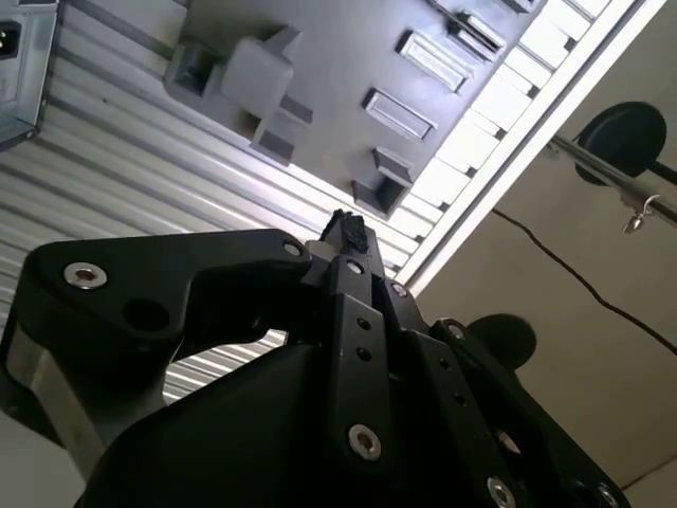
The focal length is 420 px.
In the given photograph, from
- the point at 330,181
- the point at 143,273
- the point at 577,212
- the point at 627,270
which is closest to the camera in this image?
the point at 143,273

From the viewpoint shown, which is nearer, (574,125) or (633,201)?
(633,201)

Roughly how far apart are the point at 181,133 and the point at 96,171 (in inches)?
3.40

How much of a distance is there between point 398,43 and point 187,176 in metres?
0.205

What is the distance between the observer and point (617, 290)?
4.765 feet

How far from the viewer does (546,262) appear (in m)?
1.367

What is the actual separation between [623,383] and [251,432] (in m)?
2.124

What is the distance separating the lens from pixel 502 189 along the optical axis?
381 mm

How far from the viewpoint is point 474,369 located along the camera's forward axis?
103 millimetres

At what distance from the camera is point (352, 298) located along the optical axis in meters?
0.099

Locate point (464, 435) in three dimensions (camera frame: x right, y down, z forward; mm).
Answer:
(22, 32, 72)

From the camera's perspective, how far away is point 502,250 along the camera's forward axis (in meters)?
1.329

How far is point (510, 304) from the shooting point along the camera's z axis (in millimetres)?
1456

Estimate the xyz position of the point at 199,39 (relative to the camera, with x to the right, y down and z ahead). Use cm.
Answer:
(-10.1, -15.7, 30.5)

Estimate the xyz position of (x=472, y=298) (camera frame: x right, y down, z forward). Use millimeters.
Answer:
(463, 157, 1434)

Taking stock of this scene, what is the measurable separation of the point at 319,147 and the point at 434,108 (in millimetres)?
97

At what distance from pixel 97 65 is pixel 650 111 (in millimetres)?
1283

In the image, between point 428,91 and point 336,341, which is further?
point 428,91

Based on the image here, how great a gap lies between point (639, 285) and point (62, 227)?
5.538 ft

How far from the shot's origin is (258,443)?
6.2cm

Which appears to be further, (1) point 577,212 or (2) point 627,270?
(2) point 627,270

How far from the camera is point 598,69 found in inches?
12.78

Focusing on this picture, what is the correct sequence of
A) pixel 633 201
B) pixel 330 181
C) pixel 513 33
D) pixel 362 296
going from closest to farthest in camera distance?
pixel 362 296 → pixel 513 33 → pixel 330 181 → pixel 633 201
